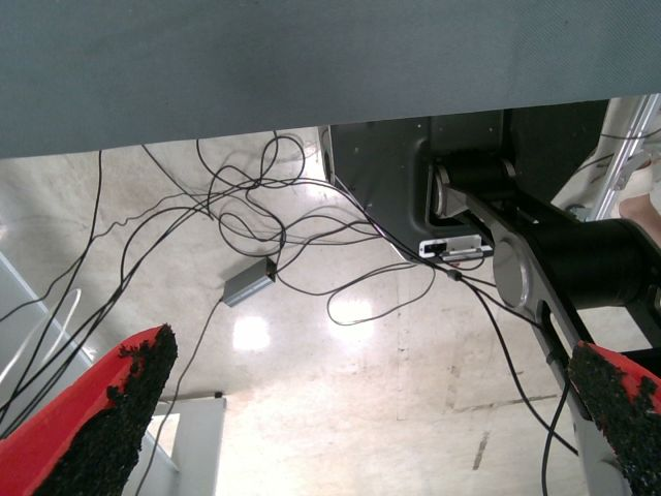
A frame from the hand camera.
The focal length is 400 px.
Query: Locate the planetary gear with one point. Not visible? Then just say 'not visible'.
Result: not visible
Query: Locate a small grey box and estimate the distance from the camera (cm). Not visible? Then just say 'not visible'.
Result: <248, 281>, 141.4 cm
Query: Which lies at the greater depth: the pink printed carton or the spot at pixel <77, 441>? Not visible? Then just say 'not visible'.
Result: not visible
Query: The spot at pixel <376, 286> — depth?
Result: ~159.0 cm
